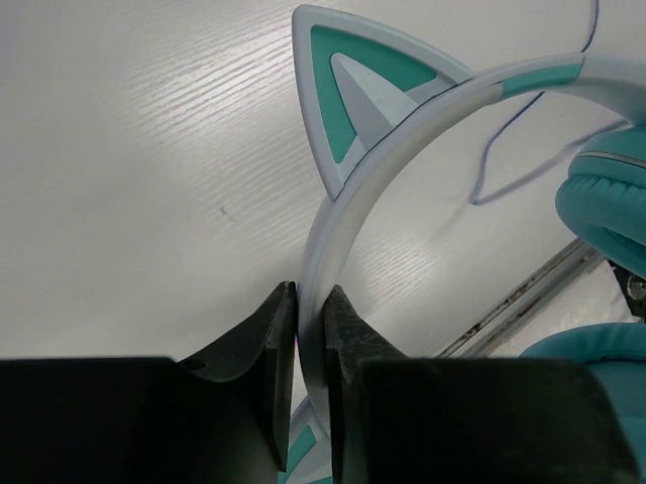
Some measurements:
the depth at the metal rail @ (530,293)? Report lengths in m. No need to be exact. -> 0.36 m.
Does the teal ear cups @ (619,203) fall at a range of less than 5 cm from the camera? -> Nope.
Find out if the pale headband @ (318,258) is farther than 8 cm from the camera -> Yep.
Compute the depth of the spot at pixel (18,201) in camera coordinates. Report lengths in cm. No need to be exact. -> 23 cm.
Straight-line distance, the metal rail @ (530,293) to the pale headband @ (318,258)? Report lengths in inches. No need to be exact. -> 12 in.
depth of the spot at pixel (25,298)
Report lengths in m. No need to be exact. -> 0.24 m.
